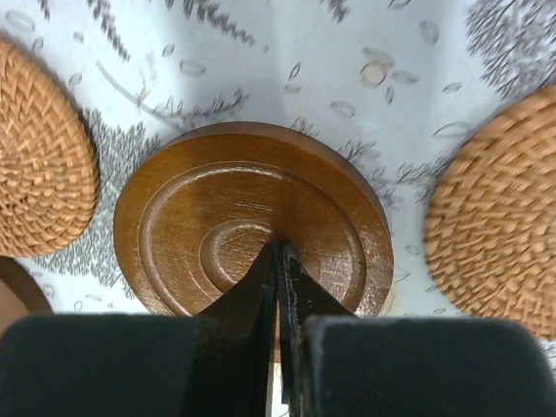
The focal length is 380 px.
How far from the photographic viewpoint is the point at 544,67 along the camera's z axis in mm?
110

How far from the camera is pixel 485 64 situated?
0.367ft

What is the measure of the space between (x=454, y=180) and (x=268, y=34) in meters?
0.08

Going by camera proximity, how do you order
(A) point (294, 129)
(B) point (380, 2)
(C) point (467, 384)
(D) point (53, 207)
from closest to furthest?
(C) point (467, 384)
(B) point (380, 2)
(A) point (294, 129)
(D) point (53, 207)

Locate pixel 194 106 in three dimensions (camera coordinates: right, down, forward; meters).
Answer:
(-0.029, -0.035, 0.131)

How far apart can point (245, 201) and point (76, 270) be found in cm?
9.9

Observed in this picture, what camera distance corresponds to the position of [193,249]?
150 mm

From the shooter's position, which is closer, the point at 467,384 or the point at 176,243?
the point at 467,384

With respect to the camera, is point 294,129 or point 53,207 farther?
point 53,207

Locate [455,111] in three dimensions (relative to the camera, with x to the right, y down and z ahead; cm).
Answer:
(5.6, -3.1, 11.9)

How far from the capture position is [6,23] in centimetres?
12.7

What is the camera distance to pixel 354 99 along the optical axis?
122 millimetres

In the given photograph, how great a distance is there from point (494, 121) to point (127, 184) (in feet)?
0.41

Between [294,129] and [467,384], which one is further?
[294,129]

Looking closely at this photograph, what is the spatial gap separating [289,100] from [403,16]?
42mm

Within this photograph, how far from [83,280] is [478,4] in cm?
19.1

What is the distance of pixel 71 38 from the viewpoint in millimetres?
126

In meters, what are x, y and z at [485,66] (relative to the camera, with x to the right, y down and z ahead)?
(0.062, -0.042, 0.112)

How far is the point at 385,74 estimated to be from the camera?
0.12 m

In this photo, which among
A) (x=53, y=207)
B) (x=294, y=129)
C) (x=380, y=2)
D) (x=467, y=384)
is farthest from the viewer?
(x=53, y=207)

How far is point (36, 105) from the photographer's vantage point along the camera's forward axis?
0.441ft

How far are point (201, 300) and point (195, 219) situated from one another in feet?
0.13

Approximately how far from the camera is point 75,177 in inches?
5.73
